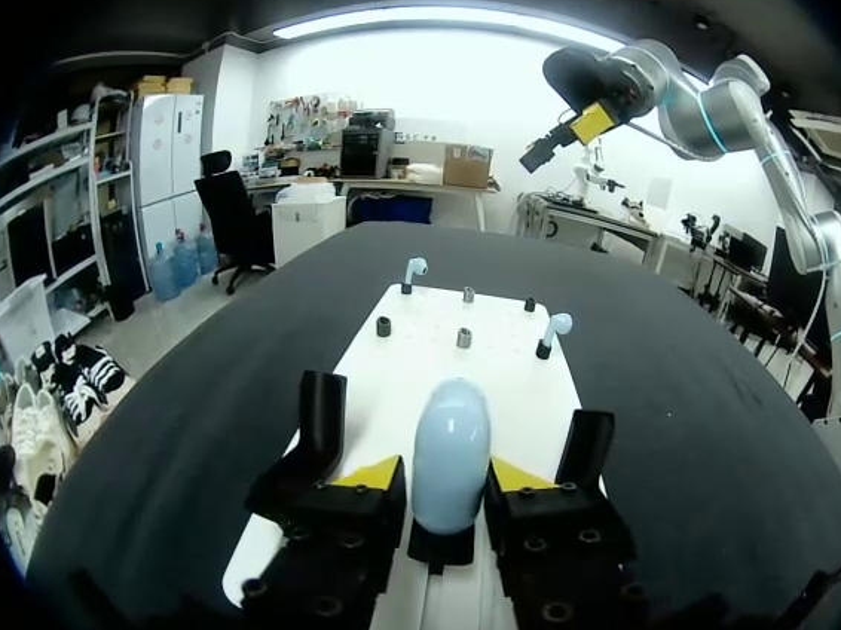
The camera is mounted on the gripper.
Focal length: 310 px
(1) To pick up the pale-blue oval earbud case, how wide is it across?
Solution: 2.3 centimeters
(2) how far away is the pale-blue oval earbud case from the camera in this shot
Solution: Maybe 8.7 centimeters.
